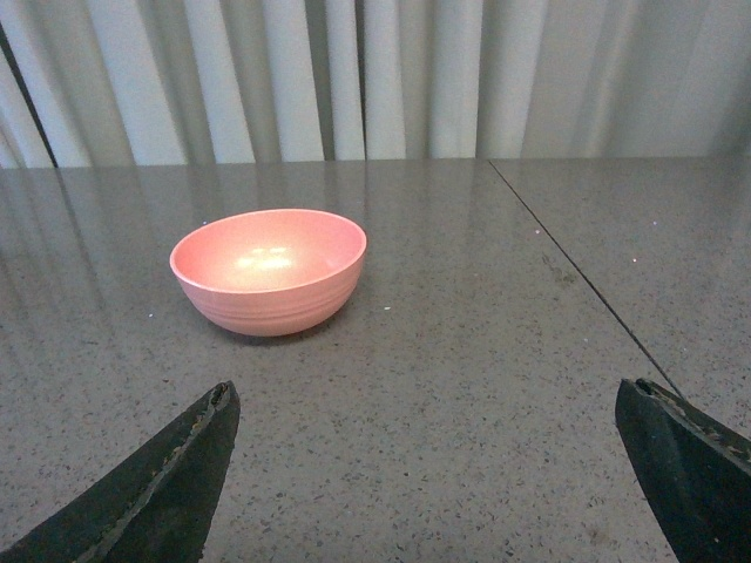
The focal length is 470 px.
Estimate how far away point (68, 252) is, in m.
0.45
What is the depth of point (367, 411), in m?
0.27
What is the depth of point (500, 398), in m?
0.27
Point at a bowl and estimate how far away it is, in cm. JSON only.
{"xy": [272, 272], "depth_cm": 39.3}
